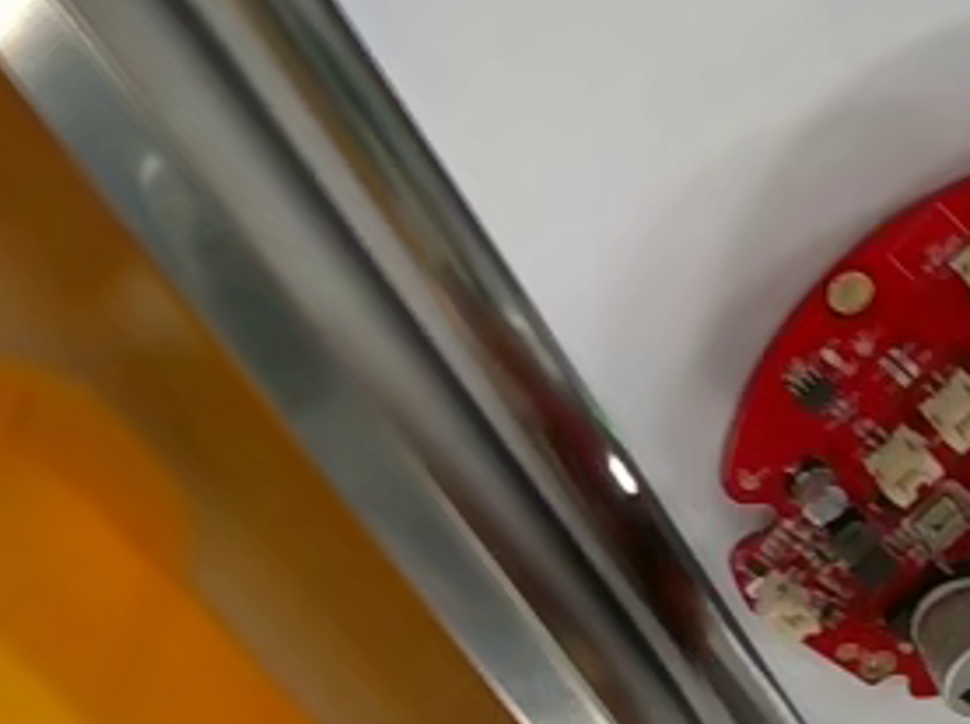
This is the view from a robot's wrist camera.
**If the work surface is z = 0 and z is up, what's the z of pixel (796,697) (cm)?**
0.0 centimeters

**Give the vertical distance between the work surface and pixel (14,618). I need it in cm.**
6.1 centimeters

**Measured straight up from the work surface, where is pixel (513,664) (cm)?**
3.1 centimeters

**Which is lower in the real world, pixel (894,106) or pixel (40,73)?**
pixel (894,106)

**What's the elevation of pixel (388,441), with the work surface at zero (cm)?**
3.1 centimeters

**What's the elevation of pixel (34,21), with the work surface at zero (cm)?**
3.1 centimeters

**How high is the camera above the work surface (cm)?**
18.5 centimeters

